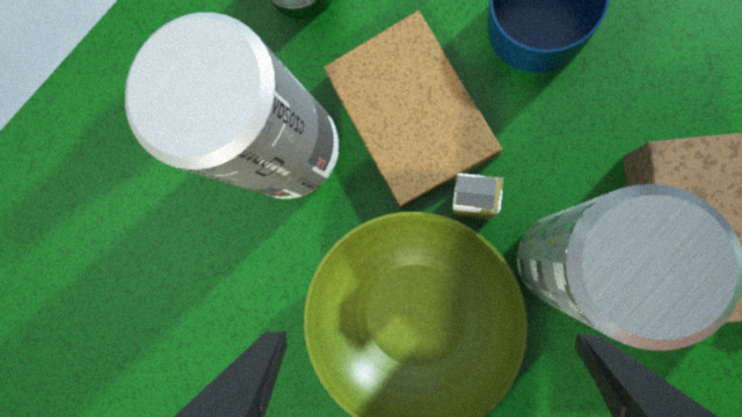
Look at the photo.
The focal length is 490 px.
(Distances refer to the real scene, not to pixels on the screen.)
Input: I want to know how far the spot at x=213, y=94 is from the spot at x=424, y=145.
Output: About 13 centimeters.
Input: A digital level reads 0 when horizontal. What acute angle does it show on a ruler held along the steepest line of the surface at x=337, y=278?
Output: About 48°.
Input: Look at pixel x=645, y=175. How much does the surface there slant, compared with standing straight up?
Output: About 0°.
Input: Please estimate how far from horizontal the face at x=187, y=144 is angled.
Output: About 0°.
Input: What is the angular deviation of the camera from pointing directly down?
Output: About 11°.
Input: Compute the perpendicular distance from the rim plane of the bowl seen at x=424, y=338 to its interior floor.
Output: About 3 centimeters.
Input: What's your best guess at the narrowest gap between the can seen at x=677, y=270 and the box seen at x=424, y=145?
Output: About 5 centimeters.
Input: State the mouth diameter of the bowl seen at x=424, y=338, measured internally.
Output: About 11 centimeters.
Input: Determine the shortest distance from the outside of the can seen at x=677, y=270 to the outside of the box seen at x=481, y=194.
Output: About 2 centimeters.
